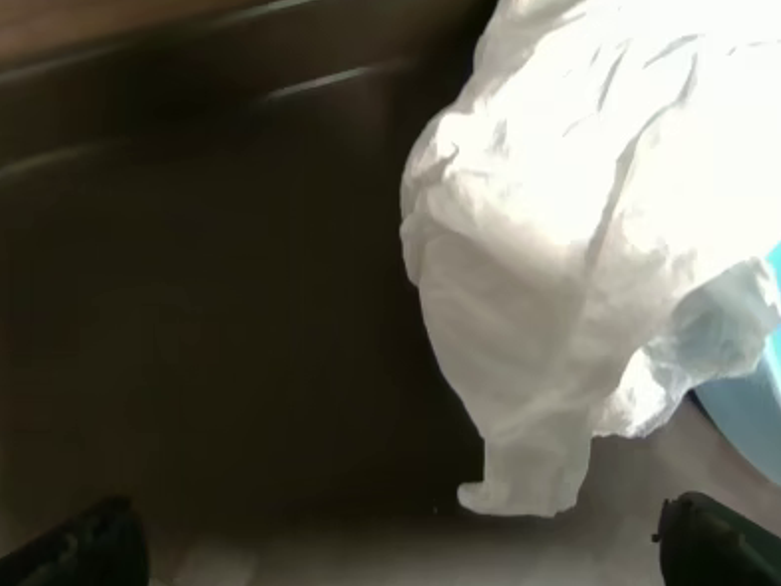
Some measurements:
Q1. The white tissue doesn't move. Which way, right or left, does the dark brown serving tray at (88, 310) need to travel in the image to reach it?
A1. right

Q2. Which vertical direction in image space increases the gripper's clearance from the dark brown serving tray at (88, 310)?
A2. down

Q3. What's the vertical direction in the image for the gripper to approach the white tissue?
A3. up

